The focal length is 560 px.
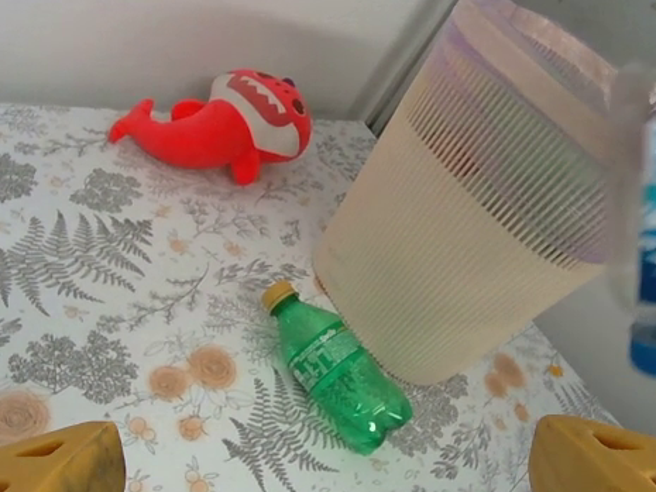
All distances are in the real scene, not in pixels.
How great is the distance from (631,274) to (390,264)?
24.1cm

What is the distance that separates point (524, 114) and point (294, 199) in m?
0.338

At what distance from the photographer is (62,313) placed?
41.5 centimetres

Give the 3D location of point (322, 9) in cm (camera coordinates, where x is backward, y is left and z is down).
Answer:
(-75.3, 0.8, -32.4)

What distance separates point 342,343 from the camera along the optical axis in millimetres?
453

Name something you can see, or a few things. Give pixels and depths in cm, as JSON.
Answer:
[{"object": "cream bin", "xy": [477, 226], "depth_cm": 42.8}, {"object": "red toy", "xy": [216, 120], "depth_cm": 57.8}]

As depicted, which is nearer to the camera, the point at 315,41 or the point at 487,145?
the point at 487,145

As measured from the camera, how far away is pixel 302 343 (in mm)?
455

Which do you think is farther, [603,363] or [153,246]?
[603,363]

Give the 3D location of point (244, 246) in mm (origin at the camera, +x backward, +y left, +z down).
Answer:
(-567, 85, 0)

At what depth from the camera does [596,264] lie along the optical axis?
0.421 metres

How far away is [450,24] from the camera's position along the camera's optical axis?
1.393ft

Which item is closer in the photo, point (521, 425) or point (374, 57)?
point (521, 425)

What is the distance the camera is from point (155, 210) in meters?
0.536

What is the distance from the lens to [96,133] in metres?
0.567

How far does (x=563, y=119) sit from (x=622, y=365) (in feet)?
1.926

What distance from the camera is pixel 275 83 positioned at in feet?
2.076

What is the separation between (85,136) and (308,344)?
318 mm
